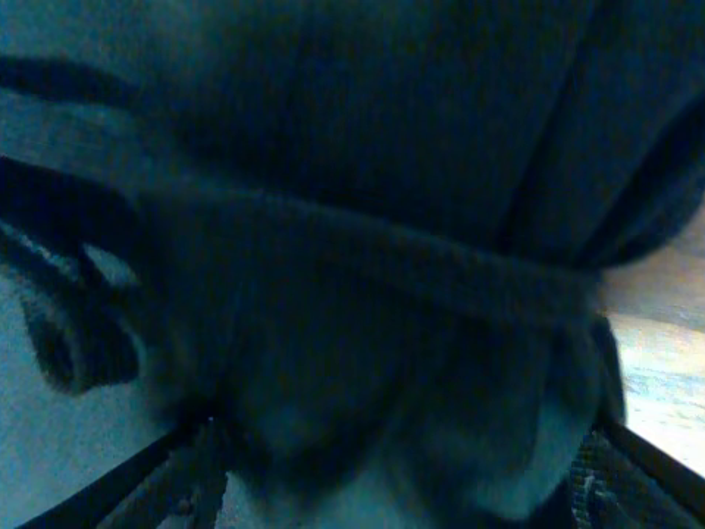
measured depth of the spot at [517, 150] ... 9.0 cm.
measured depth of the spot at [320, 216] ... 9.8 cm.
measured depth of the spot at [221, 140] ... 10.2 cm.
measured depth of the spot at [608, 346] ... 10.2 cm.
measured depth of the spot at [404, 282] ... 9.8 cm.
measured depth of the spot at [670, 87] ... 8.2 cm.
